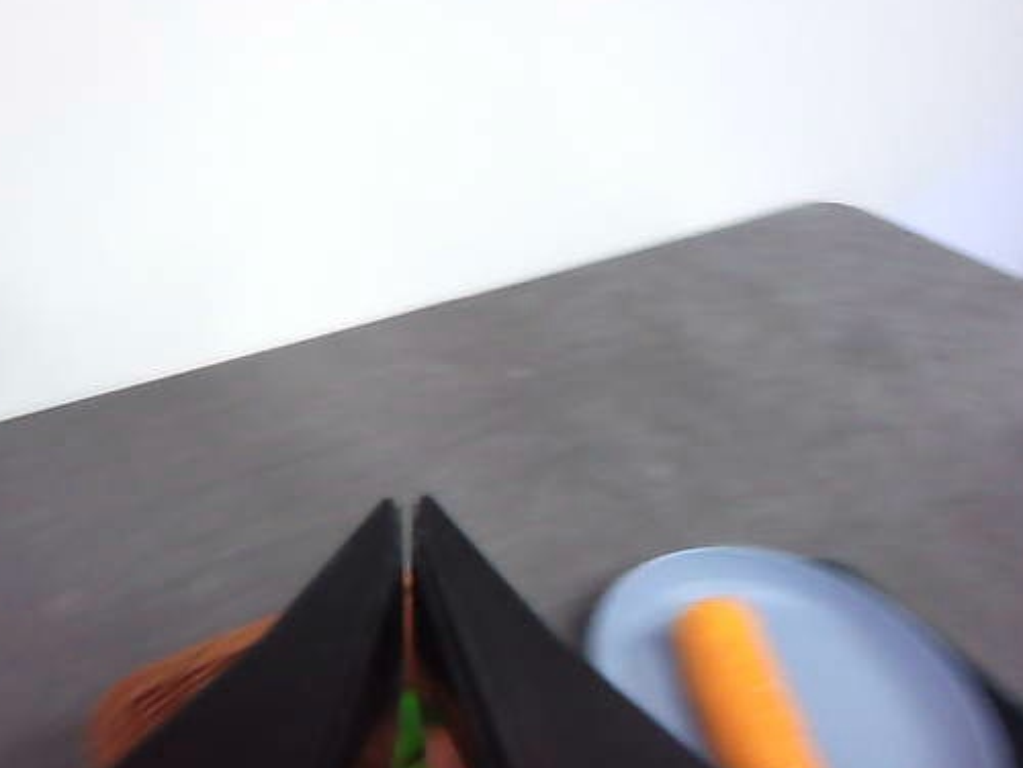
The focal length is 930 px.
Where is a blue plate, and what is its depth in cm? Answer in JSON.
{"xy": [925, 709], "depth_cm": 50.6}
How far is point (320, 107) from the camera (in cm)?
72.1
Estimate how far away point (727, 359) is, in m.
0.830
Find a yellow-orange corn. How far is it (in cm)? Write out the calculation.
Pixel: (745, 689)
Edges: (697, 720), (784, 680)
Apparent size = sqrt((784 - 697)**2 + (720 - 680)**2) = 96 px
Actual size ~ 5.0 cm
Depth = focal length * actual size / apparent size = 930 * 5.0 / 96 = 48.4 cm
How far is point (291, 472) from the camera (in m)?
0.673
